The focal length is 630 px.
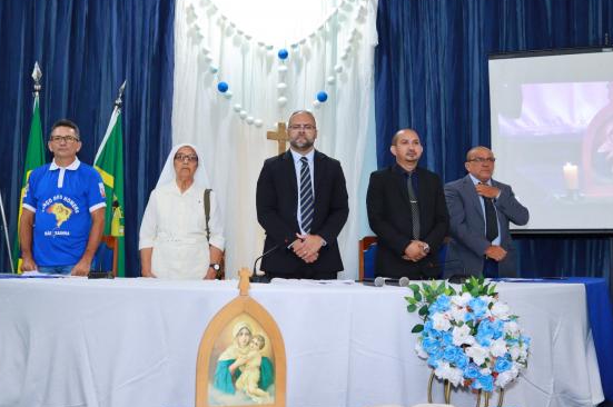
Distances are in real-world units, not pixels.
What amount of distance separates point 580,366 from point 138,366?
6.06ft

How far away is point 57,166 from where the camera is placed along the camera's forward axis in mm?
3325

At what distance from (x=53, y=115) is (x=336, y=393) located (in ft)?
10.3

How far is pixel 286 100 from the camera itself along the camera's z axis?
466cm

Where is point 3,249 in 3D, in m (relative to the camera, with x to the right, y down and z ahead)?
(-2.06, 0.31, 4.25)

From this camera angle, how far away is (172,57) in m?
4.56

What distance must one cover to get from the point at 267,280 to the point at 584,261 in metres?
3.17

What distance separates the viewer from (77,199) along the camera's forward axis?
10.7 feet

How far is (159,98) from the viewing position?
15.0 feet

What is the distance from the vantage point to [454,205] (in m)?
3.61

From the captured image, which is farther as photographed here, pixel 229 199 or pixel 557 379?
pixel 229 199

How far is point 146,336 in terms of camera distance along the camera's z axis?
2.19 metres

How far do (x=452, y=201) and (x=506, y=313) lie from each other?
1900 mm

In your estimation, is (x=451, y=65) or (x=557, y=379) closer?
(x=557, y=379)

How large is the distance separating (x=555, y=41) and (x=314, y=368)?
3.80 meters

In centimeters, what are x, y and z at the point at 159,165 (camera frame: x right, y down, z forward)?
(-106, -28, 450)

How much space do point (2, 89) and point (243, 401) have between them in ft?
12.7

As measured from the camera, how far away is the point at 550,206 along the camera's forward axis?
15.1ft

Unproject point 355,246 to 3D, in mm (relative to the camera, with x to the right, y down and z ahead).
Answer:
(362, 317, 4645)

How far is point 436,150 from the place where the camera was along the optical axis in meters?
4.90

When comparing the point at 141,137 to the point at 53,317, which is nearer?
the point at 53,317
